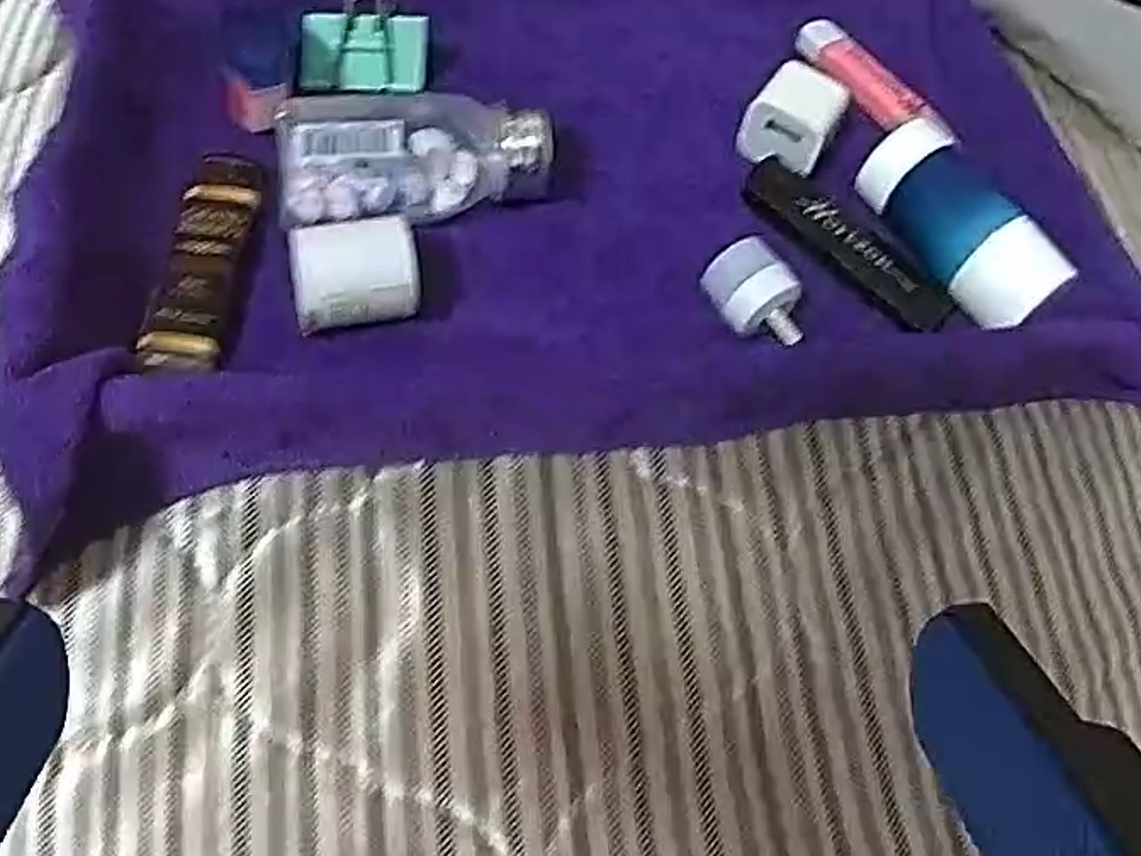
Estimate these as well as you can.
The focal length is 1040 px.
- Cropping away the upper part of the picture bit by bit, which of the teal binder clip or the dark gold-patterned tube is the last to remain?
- the dark gold-patterned tube
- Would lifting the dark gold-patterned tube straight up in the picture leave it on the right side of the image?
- no
